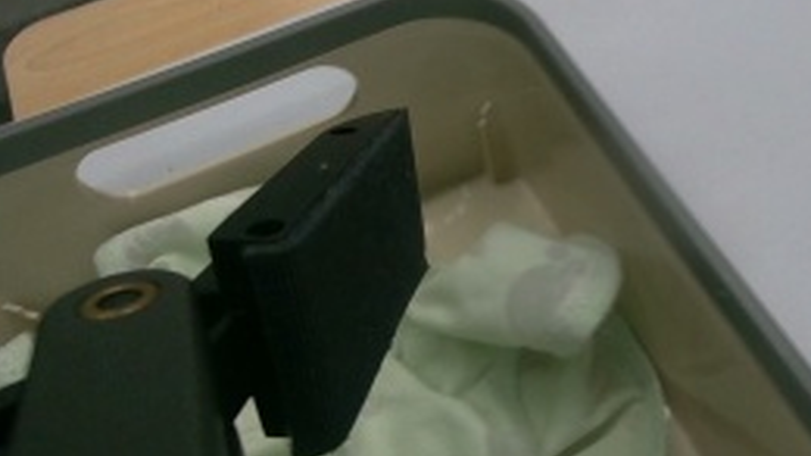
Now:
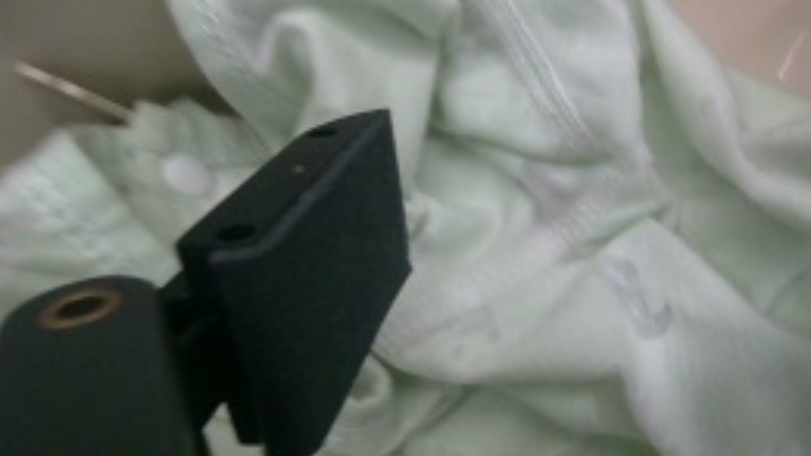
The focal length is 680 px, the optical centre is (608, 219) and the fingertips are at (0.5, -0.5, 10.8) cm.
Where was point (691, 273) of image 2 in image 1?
[393, 372]
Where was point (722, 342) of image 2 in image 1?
[408, 409]
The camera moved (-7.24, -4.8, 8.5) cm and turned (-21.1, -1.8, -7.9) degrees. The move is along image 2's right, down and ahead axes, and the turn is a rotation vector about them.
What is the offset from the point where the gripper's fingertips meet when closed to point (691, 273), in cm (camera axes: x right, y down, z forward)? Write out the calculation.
In image 1: (393, 372)
Lens distortion: small
Corrected for the turn = (393, 372) rotated by (21.1, 1.8, 7.9) degrees = (416, 90)
Disparity in x = 416 - 691 = -275 px
Pixels from centre = 416 - 608 = -192 px
Depth = (focal length · move right - pixels from centre · move ahead) / disparity = (680 · (-7.24) - (-192) · 8.5) / (-275) = (-4923.2 - (-1632)) / (-275) = -3291.2 / (-275) = 12.0 cm
Right of the camera = (x - centre x) · depth / focal length = (691 - 608) · 12.0 / 680 = 1.5 cm
Down from the camera = (y - centre y) · depth / focal length = (273 - 219) · 12.0 / 680 = 1.0 cm
Offset = (right, down, depth) - fingertips = (1.5, 1.0, 12.0) - (0.5, -0.5, 10.8) = (1.0, 1.5, 1.2) cm
If I closed now, would that point be between the fingertips? maybe
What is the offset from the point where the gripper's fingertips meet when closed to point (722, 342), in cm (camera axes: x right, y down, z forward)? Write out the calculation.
In image 1: (408, 409)
Lens distortion: small
Corrected for the turn = (408, 409) rotated by (21.1, 1.8, 7.9) degrees = (430, 127)
Disparity in x = 430 - 722 = -292 px
Pixels from centre = 430 - 608 = -178 px
Depth = (focal length · move right - pixels from centre · move ahead) / disparity = (680 · (-7.24) - (-178) · 8.5) / (-292) = (-4923.2 - (-1513)) / (-292) = -3410.2 / (-292) = 11.7 cm
Right of the camera = (x - centre x) · depth / focal length = (722 - 608) · 11.7 / 680 = 2.0 cm
Down from the camera = (y - centre y) · depth / focal length = (342 - 219) · 11.7 / 680 = 2.1 cm
Offset = (right, down, depth) - fingertips = (2.0, 2.1, 11.7) - (0.5, -0.5, 10.8) = (1.5, 2.6, 0.9) cm
If I closed now, would that point be between the fingertips? no
